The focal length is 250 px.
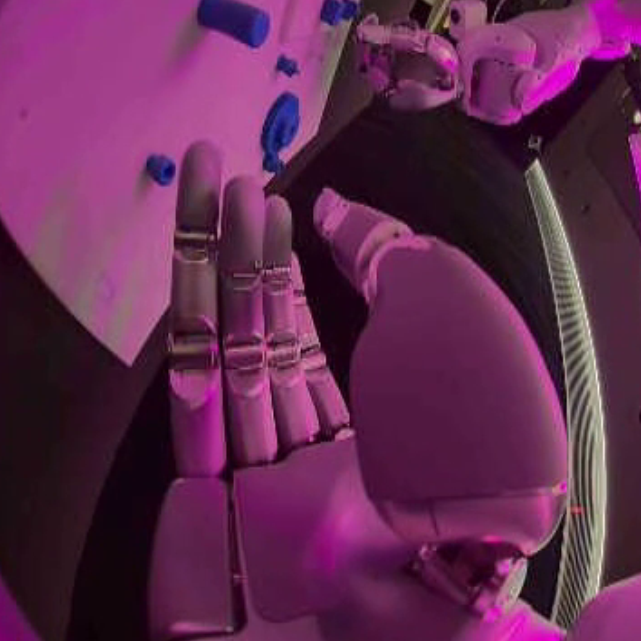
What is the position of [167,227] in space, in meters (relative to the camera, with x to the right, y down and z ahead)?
(-0.124, -0.056, 0.171)

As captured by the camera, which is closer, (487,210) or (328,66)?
(328,66)

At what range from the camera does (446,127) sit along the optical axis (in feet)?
4.834

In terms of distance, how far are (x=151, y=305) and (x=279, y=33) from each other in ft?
0.722

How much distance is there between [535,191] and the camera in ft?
5.184

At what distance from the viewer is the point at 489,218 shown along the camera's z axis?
1250mm

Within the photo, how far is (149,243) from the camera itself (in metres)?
0.159

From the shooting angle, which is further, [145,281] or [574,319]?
[574,319]

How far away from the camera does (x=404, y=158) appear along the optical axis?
117.5cm

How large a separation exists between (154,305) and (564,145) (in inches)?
121.40

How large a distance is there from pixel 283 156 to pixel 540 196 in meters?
2.452

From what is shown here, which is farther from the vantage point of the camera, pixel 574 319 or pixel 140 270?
pixel 574 319

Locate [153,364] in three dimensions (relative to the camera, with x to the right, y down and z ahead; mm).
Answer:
(-198, 44, 254)

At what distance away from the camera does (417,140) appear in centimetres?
127.8

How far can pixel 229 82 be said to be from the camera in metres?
0.141

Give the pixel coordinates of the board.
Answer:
(95, 80)

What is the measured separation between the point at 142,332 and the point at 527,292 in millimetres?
1722

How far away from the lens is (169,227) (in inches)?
6.83
